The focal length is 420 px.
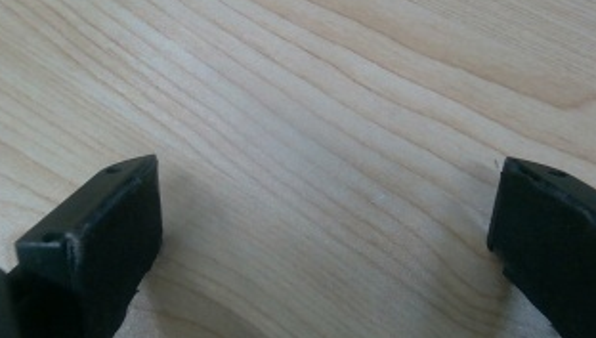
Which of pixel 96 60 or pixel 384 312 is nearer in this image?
pixel 384 312

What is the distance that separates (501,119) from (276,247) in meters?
0.074

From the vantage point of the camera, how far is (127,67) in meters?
0.125

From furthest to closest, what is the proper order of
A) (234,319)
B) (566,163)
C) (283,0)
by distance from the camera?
(283,0)
(566,163)
(234,319)

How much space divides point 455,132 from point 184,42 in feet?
0.284

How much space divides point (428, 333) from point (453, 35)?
9.2 cm

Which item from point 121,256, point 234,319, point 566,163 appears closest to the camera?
point 121,256

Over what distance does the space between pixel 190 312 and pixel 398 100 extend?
0.081m

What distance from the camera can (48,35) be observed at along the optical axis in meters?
0.131

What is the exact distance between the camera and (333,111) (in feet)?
0.394

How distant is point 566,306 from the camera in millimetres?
70

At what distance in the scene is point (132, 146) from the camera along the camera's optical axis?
0.113 meters

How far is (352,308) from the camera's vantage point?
9.6cm

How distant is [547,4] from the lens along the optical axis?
0.142 metres

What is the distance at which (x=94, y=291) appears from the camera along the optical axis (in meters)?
0.063

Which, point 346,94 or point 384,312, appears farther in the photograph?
point 346,94

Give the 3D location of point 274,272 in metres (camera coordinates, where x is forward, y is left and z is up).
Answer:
(0.099, 0.006, -0.025)

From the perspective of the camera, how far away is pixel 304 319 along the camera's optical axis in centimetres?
9.5

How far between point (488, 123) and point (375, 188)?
0.130 ft

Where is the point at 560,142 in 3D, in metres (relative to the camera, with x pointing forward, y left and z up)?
(0.117, -0.073, 0.007)

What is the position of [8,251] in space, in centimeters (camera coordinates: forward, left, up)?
(9.9, 7.1, -2.0)

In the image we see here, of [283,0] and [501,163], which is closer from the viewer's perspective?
[501,163]
